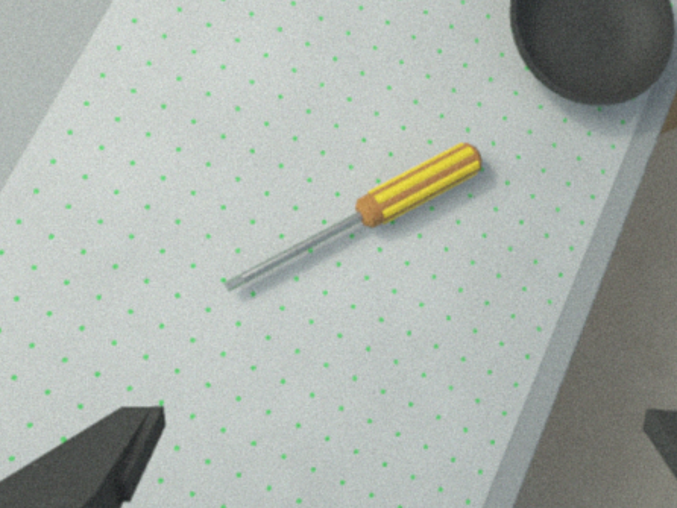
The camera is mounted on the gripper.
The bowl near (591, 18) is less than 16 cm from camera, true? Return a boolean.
false
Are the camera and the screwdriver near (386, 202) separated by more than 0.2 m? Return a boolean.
true
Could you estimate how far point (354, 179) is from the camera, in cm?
35.7 cm
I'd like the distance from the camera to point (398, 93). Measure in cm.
36.4 cm
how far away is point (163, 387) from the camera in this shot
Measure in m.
0.333 m
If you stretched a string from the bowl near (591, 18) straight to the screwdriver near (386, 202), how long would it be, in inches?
7.1 in
